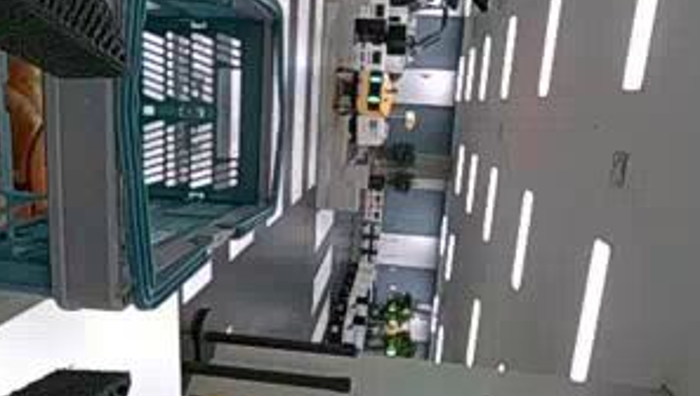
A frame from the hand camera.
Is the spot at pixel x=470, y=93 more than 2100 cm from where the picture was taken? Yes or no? no
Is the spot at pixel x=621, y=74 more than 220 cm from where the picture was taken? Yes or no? yes
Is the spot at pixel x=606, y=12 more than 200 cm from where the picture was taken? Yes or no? yes
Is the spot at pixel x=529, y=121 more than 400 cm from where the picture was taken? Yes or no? yes
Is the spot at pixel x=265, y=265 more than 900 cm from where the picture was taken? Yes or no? no
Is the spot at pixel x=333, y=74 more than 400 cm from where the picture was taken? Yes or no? yes
